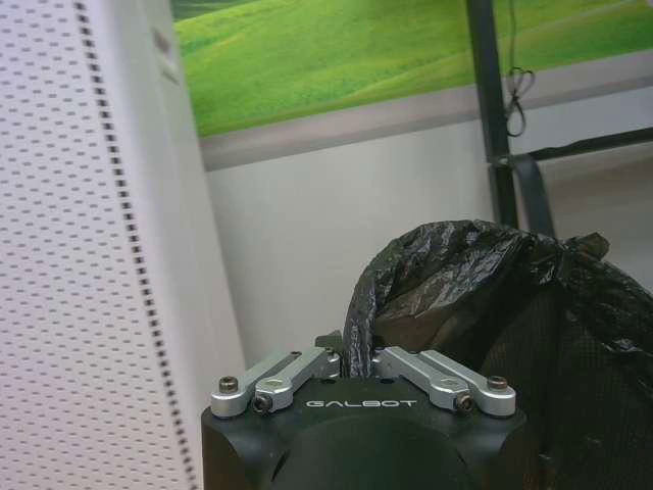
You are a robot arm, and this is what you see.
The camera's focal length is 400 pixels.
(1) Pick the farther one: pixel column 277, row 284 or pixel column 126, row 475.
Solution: Pixel column 277, row 284.
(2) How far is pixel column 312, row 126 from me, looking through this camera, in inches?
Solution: 39.3 inches.
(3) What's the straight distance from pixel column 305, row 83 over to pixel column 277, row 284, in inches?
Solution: 20.2 inches.
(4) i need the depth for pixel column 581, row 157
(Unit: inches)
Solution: 38.7 inches.
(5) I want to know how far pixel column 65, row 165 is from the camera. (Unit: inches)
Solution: 19.3 inches.
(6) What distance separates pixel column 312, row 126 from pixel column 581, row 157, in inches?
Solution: 26.4 inches.
